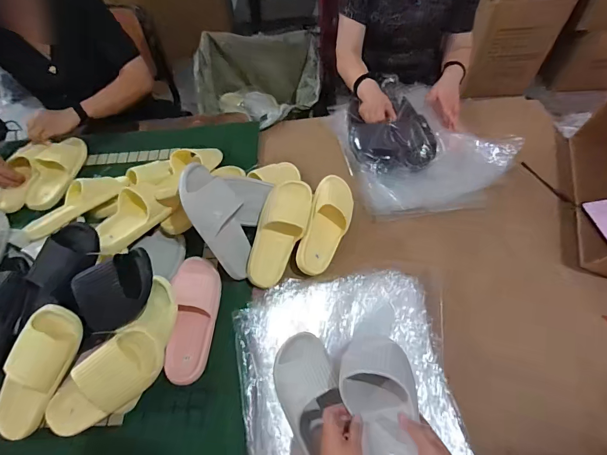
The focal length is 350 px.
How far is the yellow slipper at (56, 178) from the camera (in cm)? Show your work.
Edges: (76, 137), (29, 208)
True size across the view ≈ 23.8 cm
Size in the image = √((76 - 29)² + (208 - 137)²) = 85 px
Distance = focal length × true size / size in the image = 350 × 23.8 / 85 = 98.0 cm
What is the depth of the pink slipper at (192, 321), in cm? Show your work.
Edges: (199, 256), (188, 385)
True size across the view ≈ 27.0 cm
Size in the image = √((199 - 188)² + (385 - 256)²) = 129 px
Distance = focal length × true size / size in the image = 350 × 27.0 / 129 = 73.3 cm
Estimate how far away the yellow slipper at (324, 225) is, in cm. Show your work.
Edges: (341, 178), (311, 276)
True size across the view ≈ 23.6 cm
Size in the image = √((341 - 311)² + (276 - 178)²) = 102 px
Distance = focal length × true size / size in the image = 350 × 23.6 / 102 = 81.0 cm
